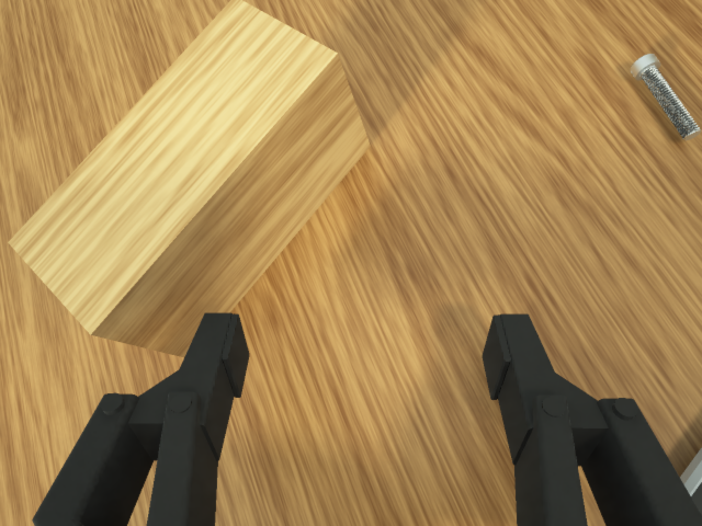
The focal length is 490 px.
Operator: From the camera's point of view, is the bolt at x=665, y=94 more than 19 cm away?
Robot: no
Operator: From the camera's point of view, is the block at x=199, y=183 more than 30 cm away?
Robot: no
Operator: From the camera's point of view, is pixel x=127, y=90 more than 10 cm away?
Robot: yes
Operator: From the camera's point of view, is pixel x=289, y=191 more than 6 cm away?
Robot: yes
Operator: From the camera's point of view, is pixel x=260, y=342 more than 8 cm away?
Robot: yes
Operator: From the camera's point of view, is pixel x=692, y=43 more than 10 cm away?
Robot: yes
